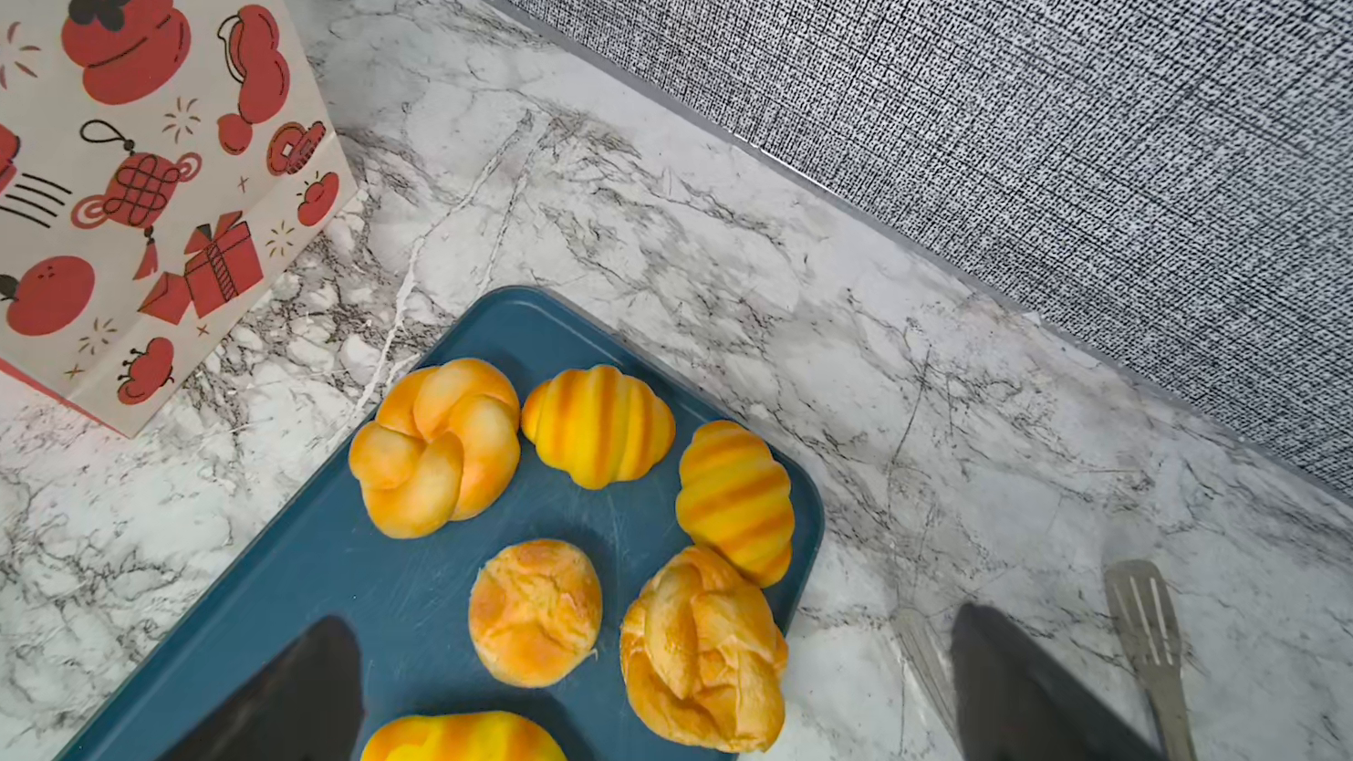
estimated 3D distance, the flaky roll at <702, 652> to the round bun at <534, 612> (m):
0.086
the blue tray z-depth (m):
0.334
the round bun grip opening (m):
0.067
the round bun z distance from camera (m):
0.306
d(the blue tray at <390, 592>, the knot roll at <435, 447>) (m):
0.076
